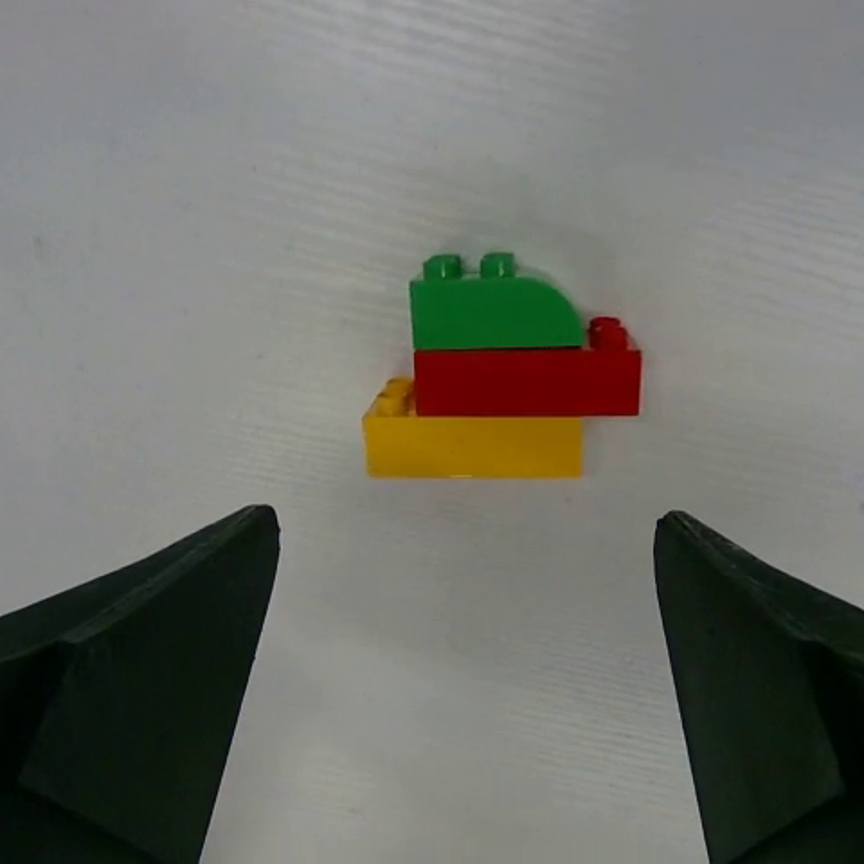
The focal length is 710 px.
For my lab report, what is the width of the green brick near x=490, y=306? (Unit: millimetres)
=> 27 mm, roughly.
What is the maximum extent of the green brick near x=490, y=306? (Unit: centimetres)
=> Roughly 4 cm at its longest.
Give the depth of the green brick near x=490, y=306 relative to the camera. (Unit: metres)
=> The camera is 0.19 m from the green brick near x=490, y=306.
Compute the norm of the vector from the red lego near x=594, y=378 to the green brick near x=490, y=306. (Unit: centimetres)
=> It's about 4 cm.
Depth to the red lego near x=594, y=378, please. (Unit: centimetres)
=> Approximately 20 cm.
